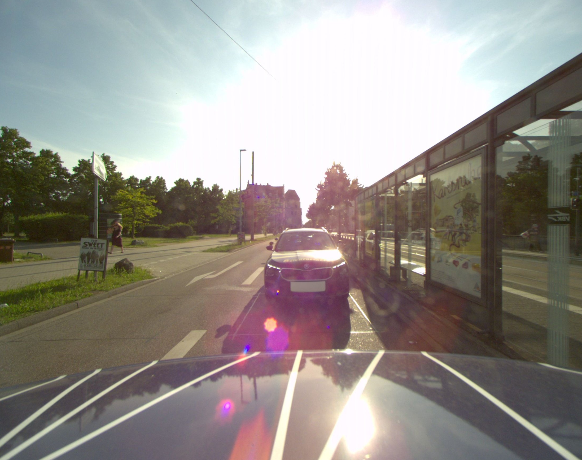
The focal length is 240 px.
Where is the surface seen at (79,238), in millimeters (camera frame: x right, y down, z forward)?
(-20698, 816, 24681)

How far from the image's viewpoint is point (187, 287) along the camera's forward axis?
7.23 m

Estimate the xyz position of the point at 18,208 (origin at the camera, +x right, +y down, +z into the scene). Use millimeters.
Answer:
(-35750, -2823, 33385)

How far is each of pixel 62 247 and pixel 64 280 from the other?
15.8 metres

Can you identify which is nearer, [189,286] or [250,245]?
[189,286]

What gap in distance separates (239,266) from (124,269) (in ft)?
13.9

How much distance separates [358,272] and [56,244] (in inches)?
1054

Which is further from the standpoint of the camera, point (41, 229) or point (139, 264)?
point (41, 229)

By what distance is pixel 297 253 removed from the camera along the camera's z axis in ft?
22.0

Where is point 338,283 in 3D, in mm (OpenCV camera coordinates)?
(929, 1033, 4586)

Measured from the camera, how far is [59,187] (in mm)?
35620

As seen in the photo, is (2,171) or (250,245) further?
(2,171)

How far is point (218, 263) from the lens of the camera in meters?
12.1

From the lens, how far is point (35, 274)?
27.3 ft

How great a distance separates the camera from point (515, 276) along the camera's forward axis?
8.26 m

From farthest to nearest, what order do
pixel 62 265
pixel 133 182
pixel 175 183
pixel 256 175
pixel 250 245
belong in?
1. pixel 175 183
2. pixel 133 182
3. pixel 256 175
4. pixel 250 245
5. pixel 62 265

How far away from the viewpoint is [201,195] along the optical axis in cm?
5789

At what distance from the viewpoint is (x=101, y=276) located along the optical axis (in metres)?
6.68

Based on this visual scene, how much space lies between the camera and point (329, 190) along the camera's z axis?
655 inches

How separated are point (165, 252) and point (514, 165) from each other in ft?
54.4

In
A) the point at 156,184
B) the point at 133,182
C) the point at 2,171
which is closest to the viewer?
the point at 2,171

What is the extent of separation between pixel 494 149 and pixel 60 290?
9287mm

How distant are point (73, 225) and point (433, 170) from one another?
30738mm
